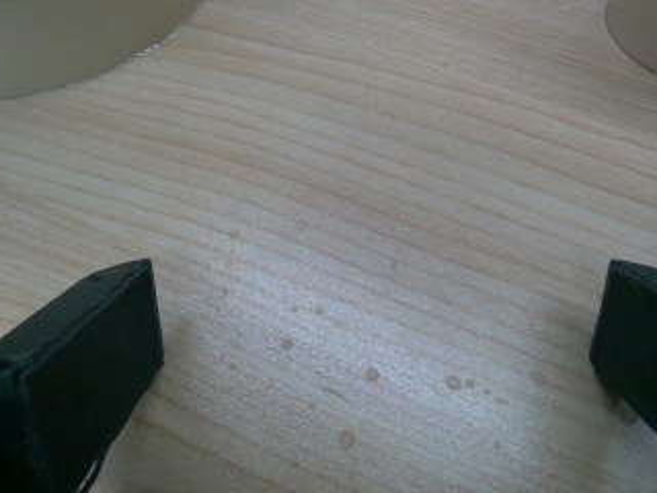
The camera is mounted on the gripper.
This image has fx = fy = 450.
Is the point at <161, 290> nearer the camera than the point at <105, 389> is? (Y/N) N
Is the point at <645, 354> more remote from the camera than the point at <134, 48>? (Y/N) N
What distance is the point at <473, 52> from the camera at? 13.8 cm
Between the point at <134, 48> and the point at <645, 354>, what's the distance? 15.2 cm
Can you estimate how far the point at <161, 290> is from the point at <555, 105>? 11.9 cm
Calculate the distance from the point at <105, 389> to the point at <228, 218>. 5.4 cm
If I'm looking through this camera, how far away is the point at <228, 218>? 11.3 cm
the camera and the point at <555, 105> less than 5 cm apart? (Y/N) N
